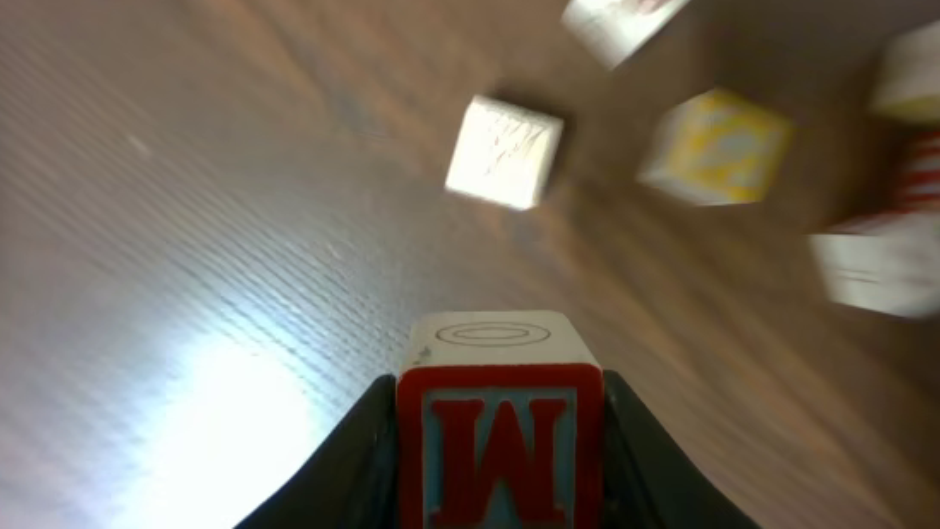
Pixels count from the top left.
1. Would a gripper entering from the right border of the photo reach the pale yellow cube located at [719, 144] sooner than one entering from the left border?
yes
2. If the camera may only move in a straight line, which of the pale yellow cube located at [719, 144] or the red-framed block located at [502, 444] is the shorter trip to bump?
the red-framed block
3. To make 'the red-framed block located at [502, 444] is ___ the camera than the whitish cube located at [507, 151]' true, which would you put in the blank, farther from or closer to?
closer to
4. If paint floods the photo upward from the bottom, does the red-framed block located at [502, 444] stay clear of it longer than the whitish cube located at [507, 151]?
no
5. After turning the printed photo 360 degrees, which side of the whitish cube located at [507, 151] is the pale yellow cube located at [719, 144] on, right or left?
right
6. Reading the picture as a north-up map, is the red-framed block located at [502, 444] further south than the whitish cube located at [507, 151]?
yes
